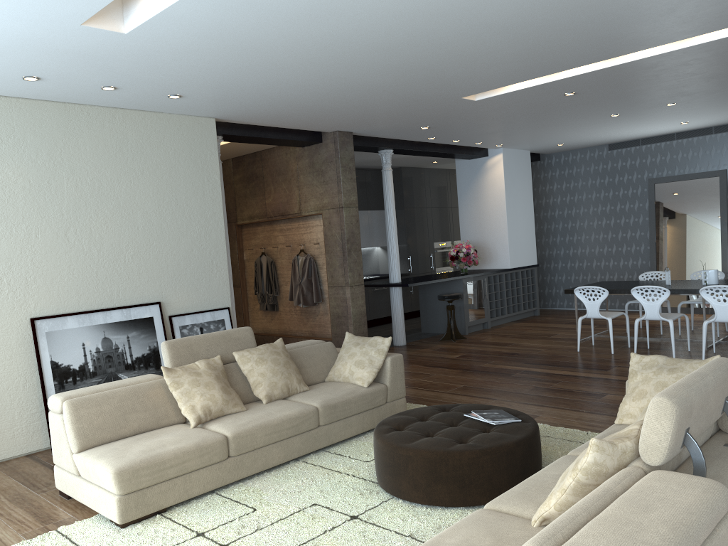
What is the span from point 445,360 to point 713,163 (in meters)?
5.82

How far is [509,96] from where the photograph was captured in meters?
6.71

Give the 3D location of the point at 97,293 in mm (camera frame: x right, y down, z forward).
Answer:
(-2430, 184, 5738)

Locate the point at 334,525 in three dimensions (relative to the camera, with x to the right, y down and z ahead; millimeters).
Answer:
(-163, 1389, 3475)

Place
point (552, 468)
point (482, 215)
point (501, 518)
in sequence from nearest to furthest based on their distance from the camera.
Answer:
point (501, 518)
point (552, 468)
point (482, 215)

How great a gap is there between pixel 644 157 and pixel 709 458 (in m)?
9.43

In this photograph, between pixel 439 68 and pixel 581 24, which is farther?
pixel 439 68

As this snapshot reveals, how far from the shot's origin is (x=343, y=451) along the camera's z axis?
4.71 meters

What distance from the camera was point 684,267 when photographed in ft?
34.2

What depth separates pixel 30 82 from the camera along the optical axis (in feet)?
16.1

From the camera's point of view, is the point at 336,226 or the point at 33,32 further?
the point at 336,226

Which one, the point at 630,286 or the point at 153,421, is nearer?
the point at 153,421

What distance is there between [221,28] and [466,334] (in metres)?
6.90

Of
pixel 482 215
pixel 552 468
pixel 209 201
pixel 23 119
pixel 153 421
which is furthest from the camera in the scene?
pixel 482 215

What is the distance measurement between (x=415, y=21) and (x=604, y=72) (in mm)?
2639

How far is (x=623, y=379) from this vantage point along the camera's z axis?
6320 mm

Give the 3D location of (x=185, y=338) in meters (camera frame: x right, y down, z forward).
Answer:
(-1.35, 0.49, 4.77)

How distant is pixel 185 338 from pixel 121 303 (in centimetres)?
148

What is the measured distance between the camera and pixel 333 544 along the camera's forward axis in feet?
10.7

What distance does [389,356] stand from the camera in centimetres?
532

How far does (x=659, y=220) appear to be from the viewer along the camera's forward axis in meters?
10.7

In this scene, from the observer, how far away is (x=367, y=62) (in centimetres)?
507

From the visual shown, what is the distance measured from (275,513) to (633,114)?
716 cm
